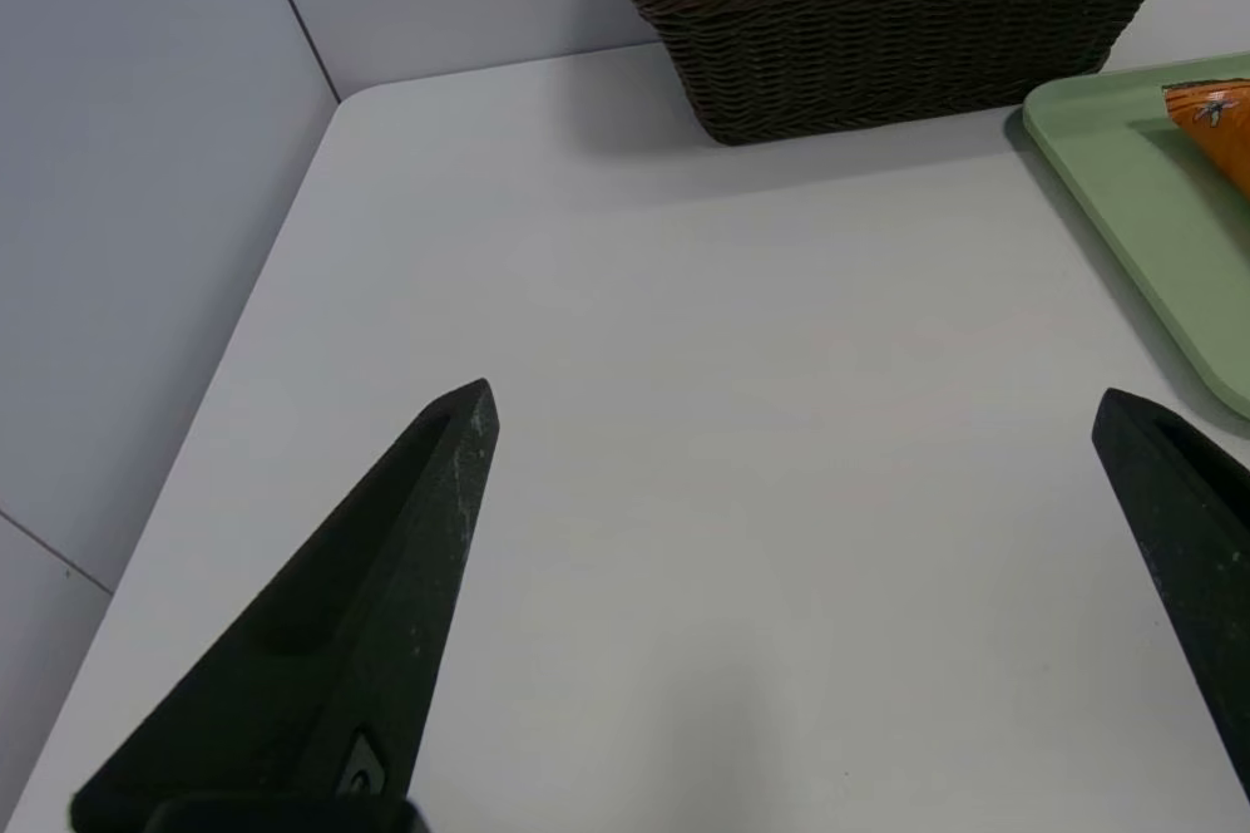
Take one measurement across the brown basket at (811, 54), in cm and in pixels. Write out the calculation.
True span ≈ 24.2 cm
Edge pixels: (673, 60), (1102, 60)
Span in the image = 1102 - 673 = 429 px
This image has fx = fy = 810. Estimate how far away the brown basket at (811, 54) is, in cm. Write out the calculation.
Distance = focal length * true span / span in the image = 810 * 24.2 / 429 = 45.7 cm
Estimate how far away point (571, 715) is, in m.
0.254
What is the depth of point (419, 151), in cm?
51.2
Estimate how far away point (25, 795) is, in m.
0.255
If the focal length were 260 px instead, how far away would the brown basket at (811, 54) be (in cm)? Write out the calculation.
Distance = focal length * true span / span in the image = 260 * 24.2 / 429 = 14.7 cm
